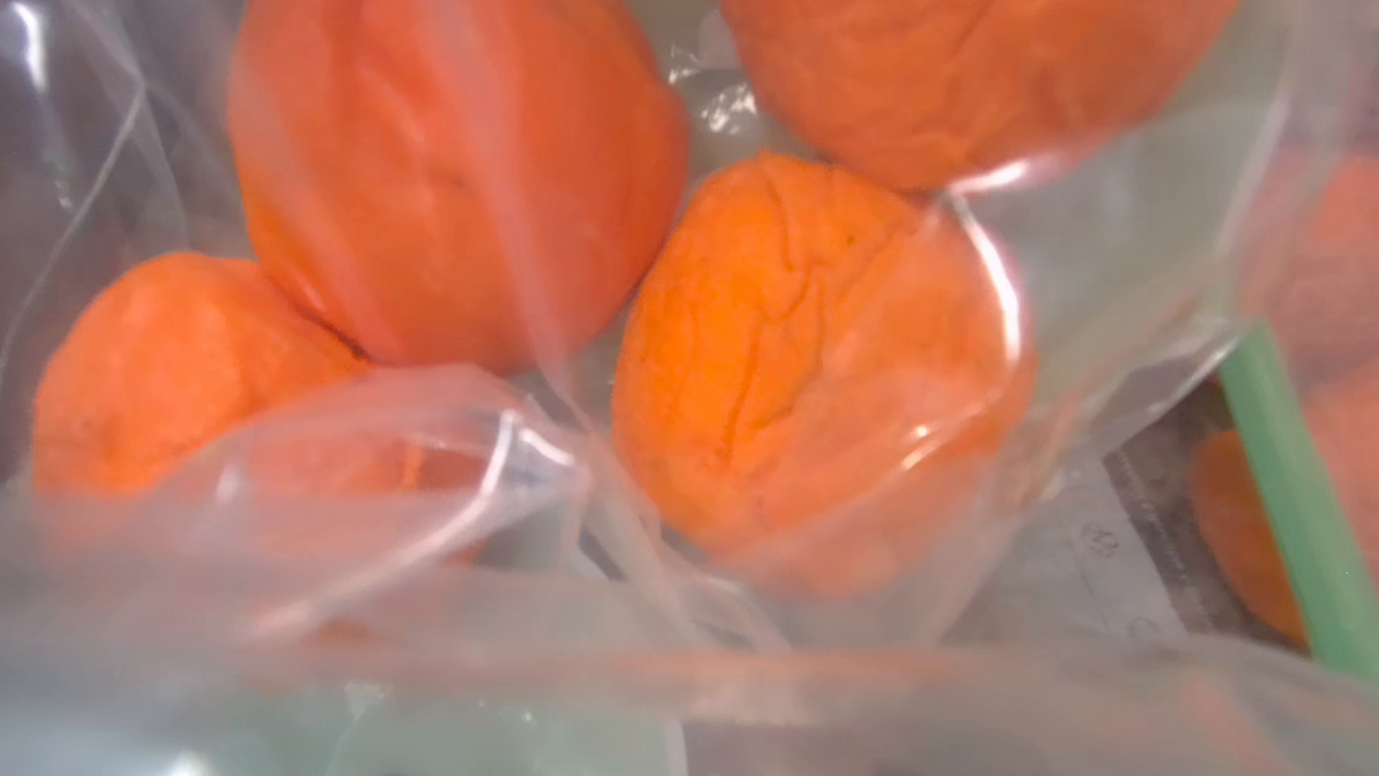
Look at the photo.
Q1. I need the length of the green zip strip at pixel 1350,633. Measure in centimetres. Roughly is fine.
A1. 7 centimetres

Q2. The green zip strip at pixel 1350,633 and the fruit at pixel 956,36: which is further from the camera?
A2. the green zip strip

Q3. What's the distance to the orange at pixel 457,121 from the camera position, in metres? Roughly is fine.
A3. 0.09 metres

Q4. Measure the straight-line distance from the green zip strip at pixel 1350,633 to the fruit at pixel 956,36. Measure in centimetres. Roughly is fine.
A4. 12 centimetres

